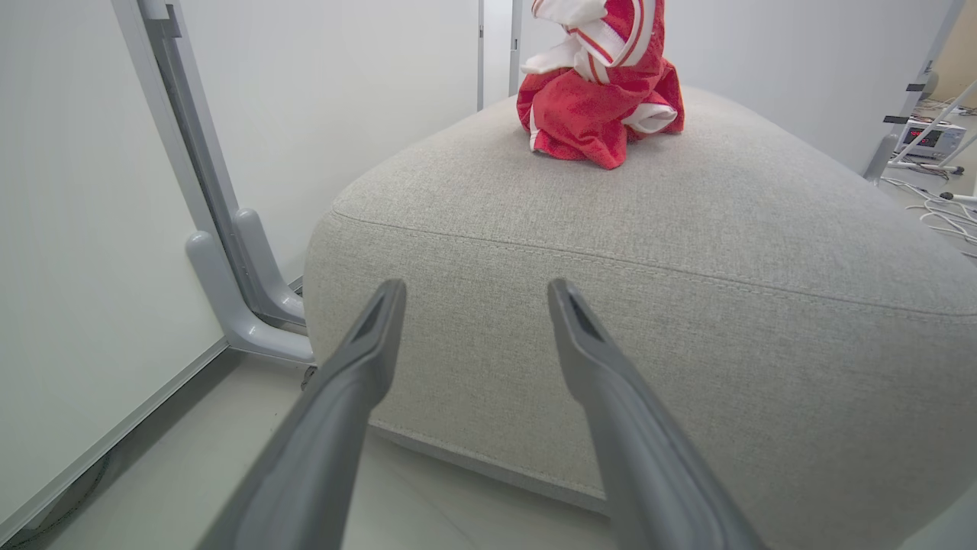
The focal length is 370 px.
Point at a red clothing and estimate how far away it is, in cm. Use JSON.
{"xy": [604, 98], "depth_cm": 30.5}
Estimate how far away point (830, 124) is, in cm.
106.5
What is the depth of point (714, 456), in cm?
25.2
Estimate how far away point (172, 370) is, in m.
0.475
